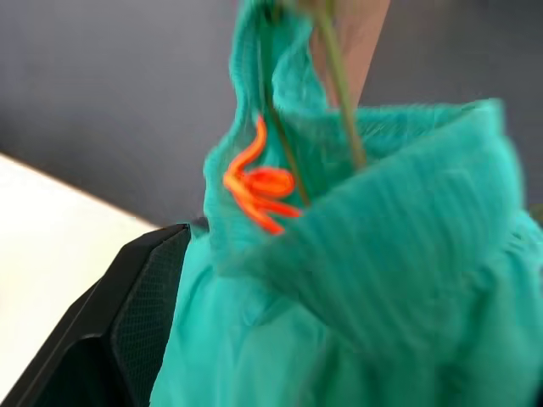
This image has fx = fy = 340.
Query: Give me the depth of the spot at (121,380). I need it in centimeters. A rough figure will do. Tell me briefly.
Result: The range from the camera to the spot at (121,380) is 6 centimeters.
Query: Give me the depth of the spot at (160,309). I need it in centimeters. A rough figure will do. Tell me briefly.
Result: The range from the camera to the spot at (160,309) is 8 centimeters.
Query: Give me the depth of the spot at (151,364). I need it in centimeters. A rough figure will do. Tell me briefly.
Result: The range from the camera to the spot at (151,364) is 7 centimeters.
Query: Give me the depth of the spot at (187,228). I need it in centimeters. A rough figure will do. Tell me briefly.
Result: The range from the camera to the spot at (187,228) is 10 centimeters.
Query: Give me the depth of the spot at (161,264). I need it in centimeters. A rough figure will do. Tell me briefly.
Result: The range from the camera to the spot at (161,264) is 8 centimeters.
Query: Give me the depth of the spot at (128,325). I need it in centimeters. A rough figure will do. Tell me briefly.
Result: The range from the camera to the spot at (128,325) is 7 centimeters.
